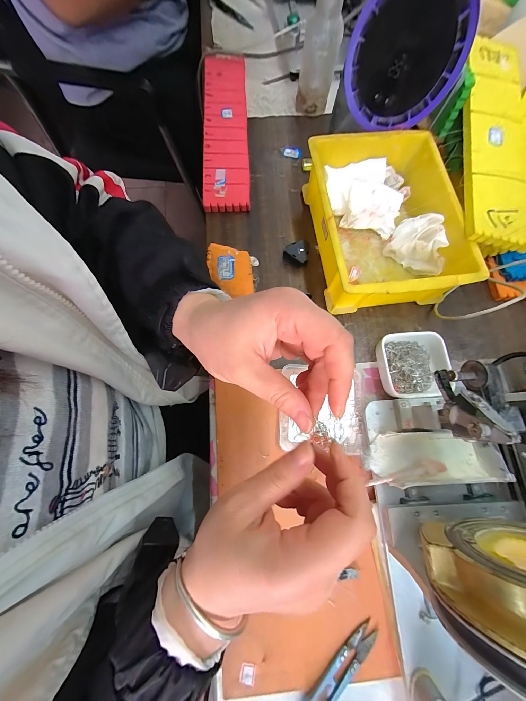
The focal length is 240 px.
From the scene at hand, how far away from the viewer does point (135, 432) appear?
27.2 cm

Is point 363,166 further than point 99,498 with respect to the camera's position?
Yes

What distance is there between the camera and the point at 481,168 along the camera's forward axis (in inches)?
12.05

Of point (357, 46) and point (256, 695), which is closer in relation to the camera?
point (256, 695)

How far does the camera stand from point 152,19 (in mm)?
576

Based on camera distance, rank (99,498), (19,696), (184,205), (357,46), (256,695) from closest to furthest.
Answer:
(19,696) < (99,498) < (256,695) < (357,46) < (184,205)

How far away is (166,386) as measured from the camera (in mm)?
221

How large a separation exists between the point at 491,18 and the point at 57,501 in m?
1.012

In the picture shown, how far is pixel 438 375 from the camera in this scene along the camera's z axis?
21.6 centimetres

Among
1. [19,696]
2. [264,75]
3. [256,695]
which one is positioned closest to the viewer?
[19,696]

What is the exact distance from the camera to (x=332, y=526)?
11.8cm

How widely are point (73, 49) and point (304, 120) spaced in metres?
0.556

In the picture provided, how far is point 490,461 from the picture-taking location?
24.6 centimetres

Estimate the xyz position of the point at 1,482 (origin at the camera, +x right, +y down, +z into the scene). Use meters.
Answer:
(-0.169, 0.086, 0.152)

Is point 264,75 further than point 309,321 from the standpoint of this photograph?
Yes

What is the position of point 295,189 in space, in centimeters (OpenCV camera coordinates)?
(5.5, -26.9, 40.3)

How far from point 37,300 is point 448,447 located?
0.408 metres

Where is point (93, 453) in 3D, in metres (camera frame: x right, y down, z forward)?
(-0.141, 0.087, 0.195)

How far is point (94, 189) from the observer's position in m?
0.228

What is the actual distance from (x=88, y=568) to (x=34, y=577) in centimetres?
4.0

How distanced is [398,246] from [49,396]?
1.406 ft

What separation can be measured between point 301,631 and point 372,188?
0.547 meters

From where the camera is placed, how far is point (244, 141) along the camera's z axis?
42.2 cm
